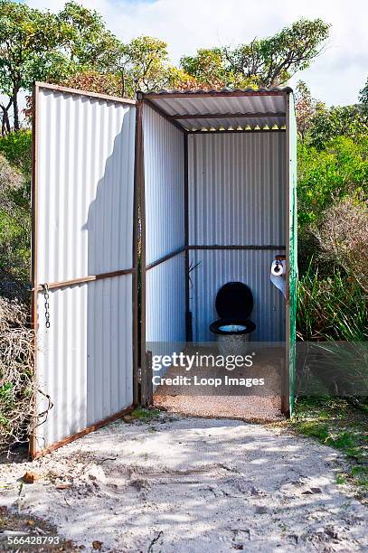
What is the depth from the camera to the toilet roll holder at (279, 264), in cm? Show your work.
Opposite edges: (284, 255), (283, 274)
Real size across the view ≈ 17.4 cm
Size in pixels = sqrt((284 - 283)^2 + (274 - 255)^2) = 19 px
Focal length ≈ 700 px
Depth = focal length * real size / size in pixels = 700 * 17.4 / 19 = 641.1 cm
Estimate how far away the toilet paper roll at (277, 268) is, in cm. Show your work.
Opposite edges: (278, 259), (278, 276)
Real size across the view ≈ 15.6 cm
Size in pixels = 276 - 259 = 17 px
Depth = focal length * real size / size in pixels = 700 * 15.6 / 17 = 642.4 cm
